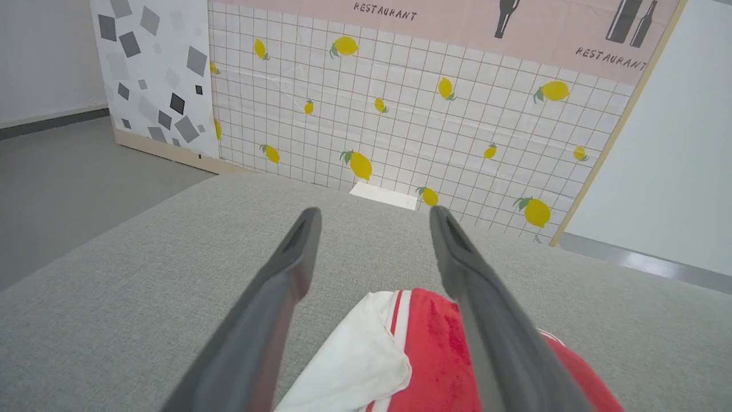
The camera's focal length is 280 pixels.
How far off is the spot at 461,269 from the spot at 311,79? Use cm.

~90.0 centimeters

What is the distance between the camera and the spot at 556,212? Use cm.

~85.9 centimeters

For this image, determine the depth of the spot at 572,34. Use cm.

~67.0 centimeters

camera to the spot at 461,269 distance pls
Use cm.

~7.9 centimeters

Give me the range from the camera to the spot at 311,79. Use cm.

~86.9 centimeters

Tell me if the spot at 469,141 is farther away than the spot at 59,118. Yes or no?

No

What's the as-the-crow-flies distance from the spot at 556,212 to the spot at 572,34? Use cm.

~49.9 centimeters

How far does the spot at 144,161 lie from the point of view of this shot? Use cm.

~114.8 centimeters

